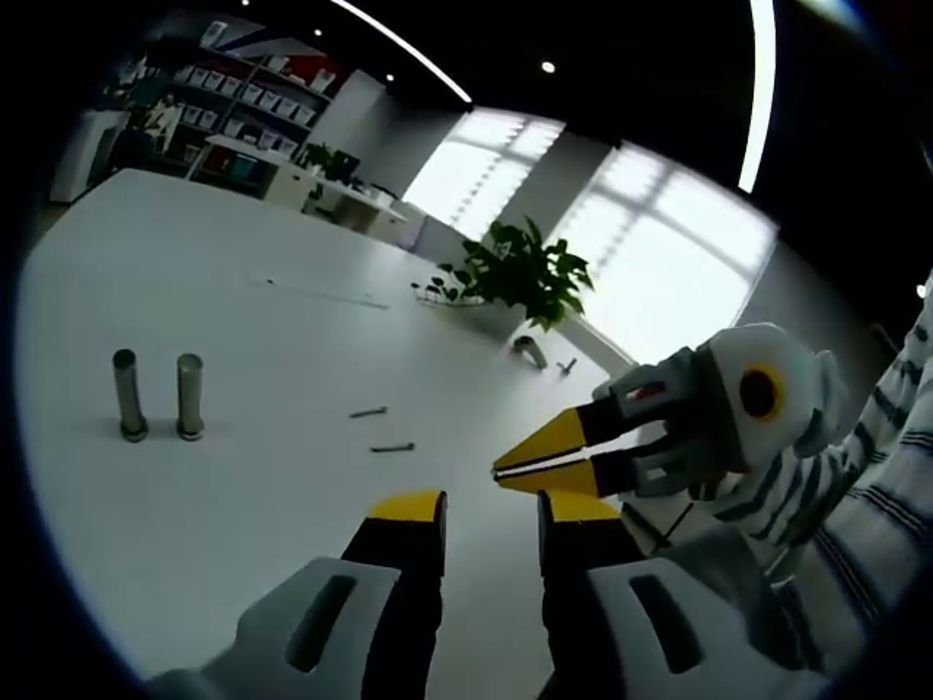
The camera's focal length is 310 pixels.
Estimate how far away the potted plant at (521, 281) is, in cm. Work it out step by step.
Physical size ~ 36.9 cm
Edge pixels: (467, 254), (581, 311)
Size in the image = sqrt((581 - 467)**2 + (311 - 254)**2) = 127 px
Depth = focal length * physical size / size in the image = 310 * 36.9 / 127 = 90.1 cm
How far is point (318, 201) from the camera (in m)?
3.43
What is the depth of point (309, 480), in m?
0.20
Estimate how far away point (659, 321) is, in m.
2.18
